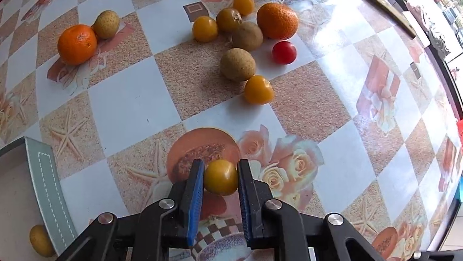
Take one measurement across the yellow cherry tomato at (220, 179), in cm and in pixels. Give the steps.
Actual span ≈ 2.2 cm
Edges: (220, 159), (220, 195)
Apparent span = 195 - 159 = 36 px
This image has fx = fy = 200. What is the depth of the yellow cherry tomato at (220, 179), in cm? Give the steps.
Distance = focal length * actual span / apparent span = 200 * 2.2 / 36 = 12.2 cm
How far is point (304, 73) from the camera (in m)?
0.17
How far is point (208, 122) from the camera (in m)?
0.15
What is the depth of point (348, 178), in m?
0.14
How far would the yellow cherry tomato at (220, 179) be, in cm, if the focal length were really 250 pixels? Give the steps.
Distance = focal length * actual span / apparent span = 250 * 2.2 / 36 = 15.3 cm
